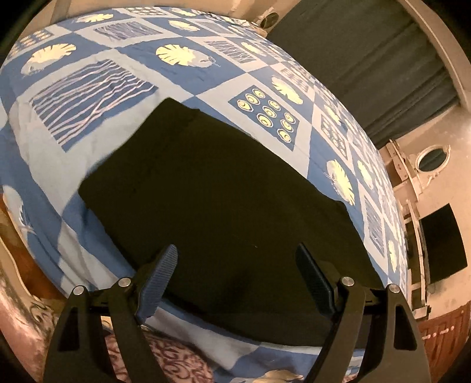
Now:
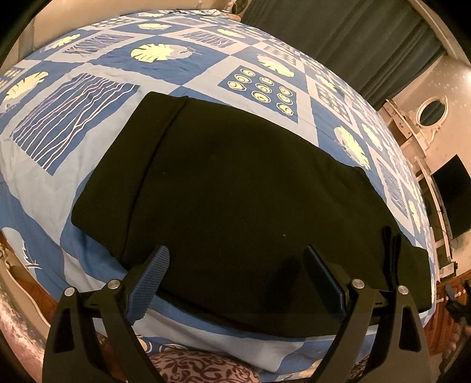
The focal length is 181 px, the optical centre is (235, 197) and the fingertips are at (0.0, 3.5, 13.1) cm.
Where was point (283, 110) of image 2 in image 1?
[282, 137]
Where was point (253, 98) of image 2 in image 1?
[257, 121]
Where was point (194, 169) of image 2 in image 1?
[191, 178]
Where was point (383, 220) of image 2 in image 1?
[355, 254]
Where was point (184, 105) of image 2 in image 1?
[193, 118]
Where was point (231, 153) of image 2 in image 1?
[225, 171]
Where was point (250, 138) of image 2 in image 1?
[244, 160]
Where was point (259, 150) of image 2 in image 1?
[249, 172]
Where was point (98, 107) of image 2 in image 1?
[117, 98]
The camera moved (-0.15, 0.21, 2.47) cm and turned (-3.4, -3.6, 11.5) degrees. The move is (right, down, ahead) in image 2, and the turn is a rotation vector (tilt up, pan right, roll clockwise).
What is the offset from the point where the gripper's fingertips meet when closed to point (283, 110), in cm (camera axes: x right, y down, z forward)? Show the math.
Match in image 1: (282, 137)
Lens distortion: too large to triangulate
Estimated depth ≈ 27.5 cm
Right of the camera ≈ 8.0 cm
Down from the camera ≈ -14.7 cm
Offset = (right, down, depth) − fingertips = (8.0, -14.7, 27.5) − (0.0, 3.5, 13.1) = (8.0, -18.2, 14.4) cm
Would the fingertips close on that exact spot? no
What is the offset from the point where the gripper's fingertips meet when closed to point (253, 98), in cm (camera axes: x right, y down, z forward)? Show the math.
Match in image 1: (257, 121)
Lens distortion: too large to triangulate
Estimated depth ≈ 26.0 cm
Right of the camera ≈ 2.8 cm
Down from the camera ≈ -15.9 cm
Offset = (right, down, depth) − fingertips = (2.8, -15.9, 26.0) − (0.0, 3.5, 13.1) = (2.8, -19.4, 12.9) cm
Would the fingertips close on that exact spot? no
